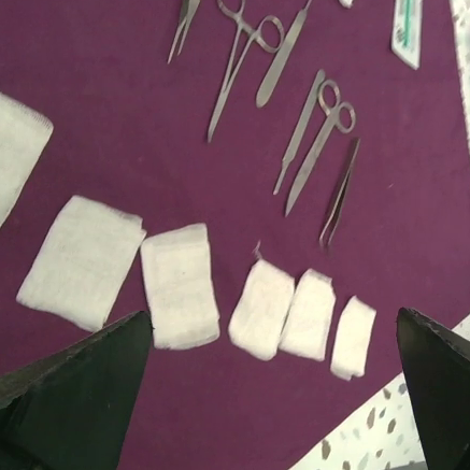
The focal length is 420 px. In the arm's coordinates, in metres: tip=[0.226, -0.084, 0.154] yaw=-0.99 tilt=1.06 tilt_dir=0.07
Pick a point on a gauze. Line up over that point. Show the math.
Gauze: at (270, 307)
Spot straight below the gripper: (125, 289)
Gap right in the picture: about 0.113 m
Gap up in the picture: about -0.019 m
Picture right, in the arm's axes = (cos(yaw), sin(yaw)) = (cos(-0.99), sin(-0.99)) = (0.549, -0.836)
Picture up, in the arm's axes = (-sin(yaw), cos(yaw)) = (0.836, 0.549)
Move = gap right * picture right + gap up * picture up = 0.113 * (0.549, -0.836) + (-0.019) * (0.836, 0.549) = (0.046, -0.105) m
Goal = tip + move = (0.226, -0.084) + (0.046, -0.105) = (0.272, -0.189) m
Distance to move = sqrt(0.046^2 + (-0.105)^2) = 0.115 m
Already lined up (within 0.02 m)? 0.115 >= 0.02, so no
